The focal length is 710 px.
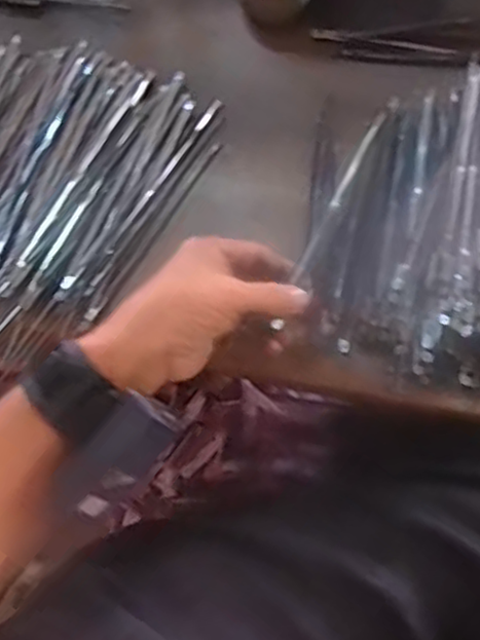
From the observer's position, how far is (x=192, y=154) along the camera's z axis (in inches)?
21.55

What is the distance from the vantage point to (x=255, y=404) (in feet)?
3.182

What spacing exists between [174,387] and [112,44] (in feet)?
1.608

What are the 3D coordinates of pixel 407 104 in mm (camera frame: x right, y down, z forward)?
(129, -167, 526)

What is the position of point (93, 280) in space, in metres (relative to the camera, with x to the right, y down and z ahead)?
(-0.101, -0.030, 0.517)

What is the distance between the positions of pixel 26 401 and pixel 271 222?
0.709ft

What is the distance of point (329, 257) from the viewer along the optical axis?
499 mm

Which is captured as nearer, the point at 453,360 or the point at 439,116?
the point at 453,360

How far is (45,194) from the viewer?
0.527 meters

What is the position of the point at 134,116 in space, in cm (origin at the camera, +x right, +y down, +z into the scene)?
(-7.9, -15.9, 55.4)

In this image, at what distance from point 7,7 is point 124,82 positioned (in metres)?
0.148

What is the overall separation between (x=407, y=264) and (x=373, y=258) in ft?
0.082

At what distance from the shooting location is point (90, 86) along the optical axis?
561 mm

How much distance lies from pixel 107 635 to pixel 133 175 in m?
0.306

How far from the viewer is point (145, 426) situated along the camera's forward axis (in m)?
0.373

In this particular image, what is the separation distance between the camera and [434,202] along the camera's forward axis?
47.9 centimetres

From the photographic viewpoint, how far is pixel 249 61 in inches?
22.52

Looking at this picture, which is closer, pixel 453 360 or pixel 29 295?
pixel 453 360

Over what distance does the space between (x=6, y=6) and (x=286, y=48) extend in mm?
247

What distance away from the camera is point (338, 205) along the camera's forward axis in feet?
1.680
